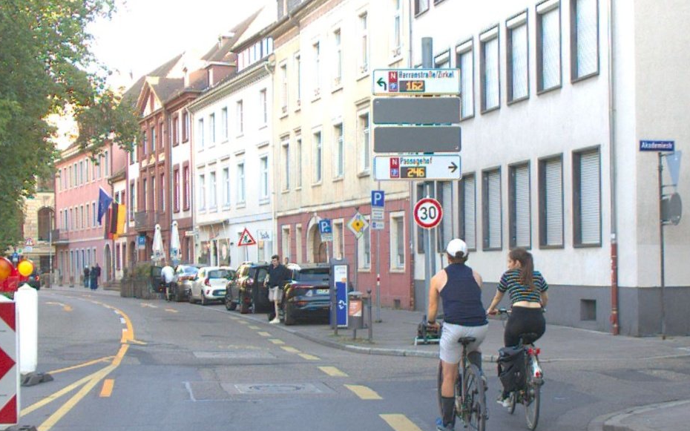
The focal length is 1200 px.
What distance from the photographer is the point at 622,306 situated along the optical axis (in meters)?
24.5

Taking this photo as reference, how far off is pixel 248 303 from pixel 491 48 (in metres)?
13.0

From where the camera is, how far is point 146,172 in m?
79.7

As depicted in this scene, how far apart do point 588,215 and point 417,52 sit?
1232cm

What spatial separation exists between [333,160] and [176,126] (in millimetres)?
29871

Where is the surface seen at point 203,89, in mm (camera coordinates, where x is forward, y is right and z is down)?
(69161, -8128, -6924)

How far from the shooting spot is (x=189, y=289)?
52.0 m

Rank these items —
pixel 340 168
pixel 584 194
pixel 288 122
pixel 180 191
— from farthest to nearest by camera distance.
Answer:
1. pixel 180 191
2. pixel 288 122
3. pixel 340 168
4. pixel 584 194

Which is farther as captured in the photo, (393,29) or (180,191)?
(180,191)

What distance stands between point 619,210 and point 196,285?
2776 cm

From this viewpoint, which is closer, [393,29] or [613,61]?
[613,61]

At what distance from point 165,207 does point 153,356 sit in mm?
56837

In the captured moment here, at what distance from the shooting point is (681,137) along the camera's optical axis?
79.2ft

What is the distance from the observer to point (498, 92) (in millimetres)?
31348

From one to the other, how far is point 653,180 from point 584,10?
14.8ft

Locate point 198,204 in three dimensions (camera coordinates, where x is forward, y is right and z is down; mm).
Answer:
(68224, -8344, -596)

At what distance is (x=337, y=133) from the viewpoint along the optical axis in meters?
45.9

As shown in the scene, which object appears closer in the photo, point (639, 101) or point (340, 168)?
point (639, 101)

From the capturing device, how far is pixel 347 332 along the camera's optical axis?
27863 mm

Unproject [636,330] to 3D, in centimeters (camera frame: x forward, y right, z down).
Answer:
(2399, 583, 219)

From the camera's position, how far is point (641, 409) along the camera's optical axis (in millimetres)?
13218

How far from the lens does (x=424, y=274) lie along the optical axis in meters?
36.8

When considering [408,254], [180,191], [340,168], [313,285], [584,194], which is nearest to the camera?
[584,194]
